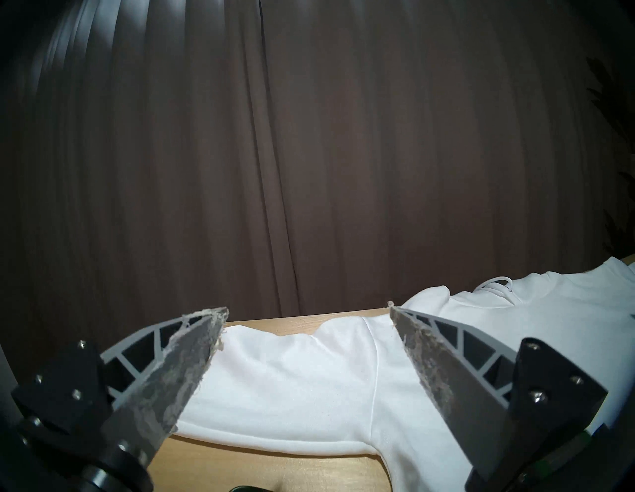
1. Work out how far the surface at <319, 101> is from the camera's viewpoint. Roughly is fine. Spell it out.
Ninety-two centimetres.
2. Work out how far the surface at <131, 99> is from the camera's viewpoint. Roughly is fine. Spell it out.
Ninety-two centimetres.
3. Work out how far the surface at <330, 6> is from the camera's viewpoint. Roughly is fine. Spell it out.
Eighty-six centimetres.
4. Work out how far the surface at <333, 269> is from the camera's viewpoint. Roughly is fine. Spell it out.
One hundred two centimetres.
